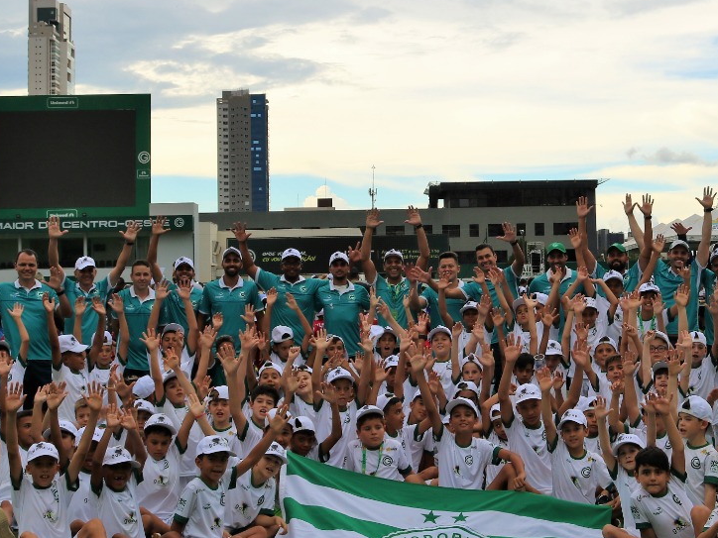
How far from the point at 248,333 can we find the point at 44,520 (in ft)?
8.32

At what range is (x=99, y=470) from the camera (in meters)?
7.39

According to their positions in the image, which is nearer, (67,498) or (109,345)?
(67,498)

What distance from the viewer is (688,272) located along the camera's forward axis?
1111 centimetres

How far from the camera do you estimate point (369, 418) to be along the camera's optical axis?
893 cm

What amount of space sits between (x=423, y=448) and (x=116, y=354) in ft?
11.9

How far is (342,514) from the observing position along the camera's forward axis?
816 cm

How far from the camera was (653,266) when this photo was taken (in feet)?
35.9

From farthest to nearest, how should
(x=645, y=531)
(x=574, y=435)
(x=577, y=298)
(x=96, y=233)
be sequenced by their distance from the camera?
(x=96, y=233)
(x=577, y=298)
(x=574, y=435)
(x=645, y=531)

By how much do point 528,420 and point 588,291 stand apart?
2.93 metres

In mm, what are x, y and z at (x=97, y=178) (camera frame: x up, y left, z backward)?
(2857, 8208, -34678)

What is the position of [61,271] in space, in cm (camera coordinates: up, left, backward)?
(-3, 307, -1147)

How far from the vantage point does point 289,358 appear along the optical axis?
28.3 feet

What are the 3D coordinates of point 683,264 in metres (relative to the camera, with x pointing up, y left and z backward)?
(0.05, -3.39, -11.02)

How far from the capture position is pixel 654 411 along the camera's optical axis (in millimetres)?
7459

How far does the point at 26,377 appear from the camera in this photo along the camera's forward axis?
11.3 metres

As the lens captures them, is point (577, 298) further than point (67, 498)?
Yes

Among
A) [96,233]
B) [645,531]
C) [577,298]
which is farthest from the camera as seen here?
[96,233]

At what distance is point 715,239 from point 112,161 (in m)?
18.6

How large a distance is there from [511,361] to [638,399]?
1192 mm

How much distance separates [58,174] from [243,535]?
92.9ft

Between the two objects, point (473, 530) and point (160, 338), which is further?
point (160, 338)

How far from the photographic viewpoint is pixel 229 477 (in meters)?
7.95
